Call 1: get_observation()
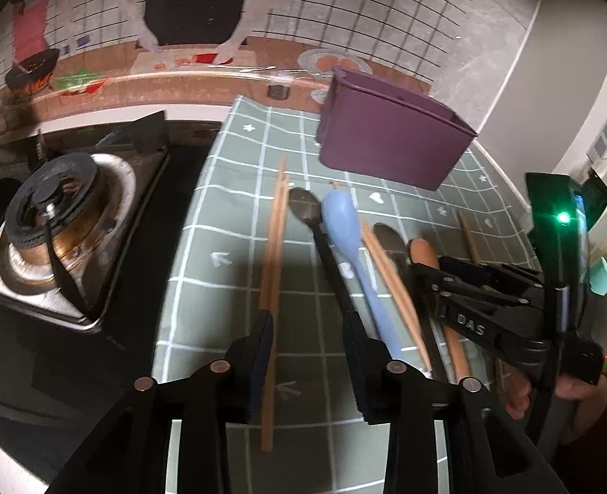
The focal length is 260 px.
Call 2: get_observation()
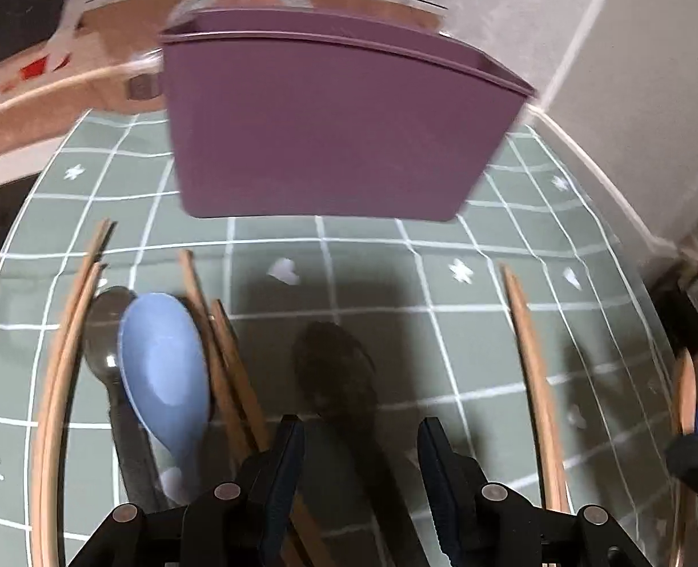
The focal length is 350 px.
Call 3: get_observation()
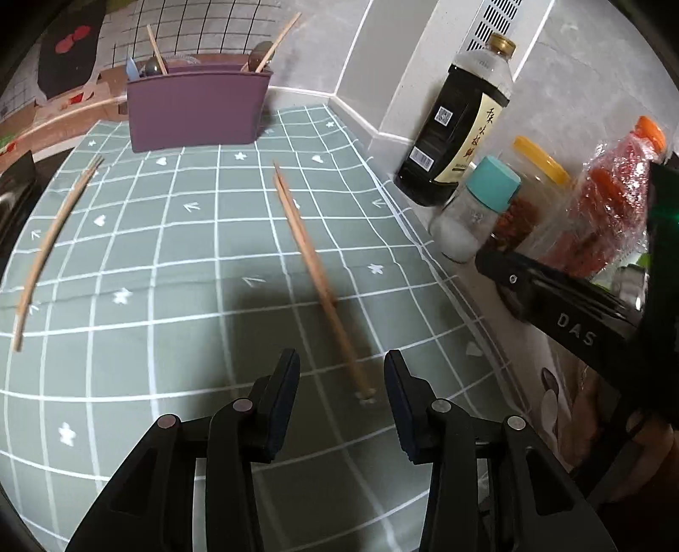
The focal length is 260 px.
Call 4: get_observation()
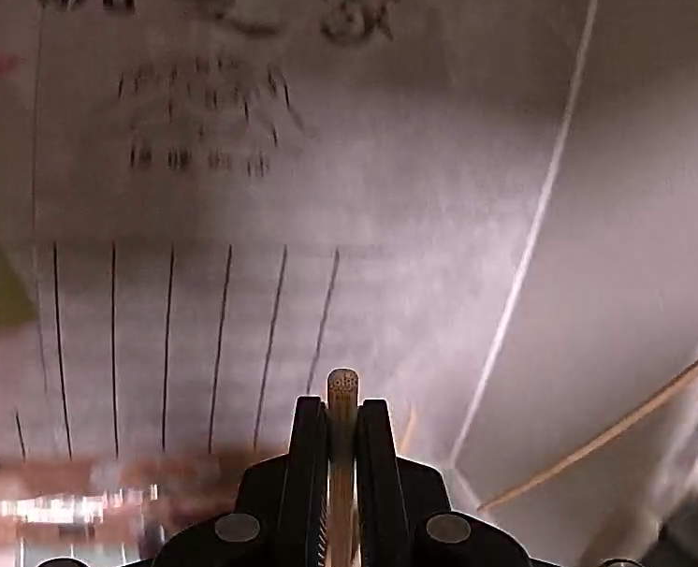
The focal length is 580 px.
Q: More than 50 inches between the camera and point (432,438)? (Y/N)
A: N
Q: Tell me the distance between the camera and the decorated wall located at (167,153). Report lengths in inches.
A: 13.6 inches
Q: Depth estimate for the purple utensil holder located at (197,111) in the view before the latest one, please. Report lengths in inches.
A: 9.0 inches
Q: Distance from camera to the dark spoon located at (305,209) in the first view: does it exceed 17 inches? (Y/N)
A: N
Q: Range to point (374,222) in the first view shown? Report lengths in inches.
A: 9.9 inches
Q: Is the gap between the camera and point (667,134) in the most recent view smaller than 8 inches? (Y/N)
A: N
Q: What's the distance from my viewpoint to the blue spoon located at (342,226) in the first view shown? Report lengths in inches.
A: 8.7 inches
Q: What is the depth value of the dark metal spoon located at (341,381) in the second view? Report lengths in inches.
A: 5.6 inches
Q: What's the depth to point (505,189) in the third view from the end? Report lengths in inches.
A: 10.6 inches
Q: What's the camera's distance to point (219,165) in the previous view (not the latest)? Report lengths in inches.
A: 9.9 inches
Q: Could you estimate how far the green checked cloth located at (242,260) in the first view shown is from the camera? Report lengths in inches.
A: 7.5 inches
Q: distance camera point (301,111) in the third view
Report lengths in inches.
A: 15.2 inches
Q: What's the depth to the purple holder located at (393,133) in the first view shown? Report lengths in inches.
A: 10.0 inches
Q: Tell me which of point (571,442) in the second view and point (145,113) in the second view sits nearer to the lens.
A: point (571,442) in the second view
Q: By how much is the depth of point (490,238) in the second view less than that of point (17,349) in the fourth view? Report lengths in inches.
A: 5.5 inches
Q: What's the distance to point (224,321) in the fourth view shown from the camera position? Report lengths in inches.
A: 16.6 inches
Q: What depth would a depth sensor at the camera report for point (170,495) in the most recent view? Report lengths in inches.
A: 19.0 inches
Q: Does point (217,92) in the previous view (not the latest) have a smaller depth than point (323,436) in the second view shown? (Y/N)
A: N
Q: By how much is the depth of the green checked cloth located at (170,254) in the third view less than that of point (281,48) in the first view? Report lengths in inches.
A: 5.1 inches
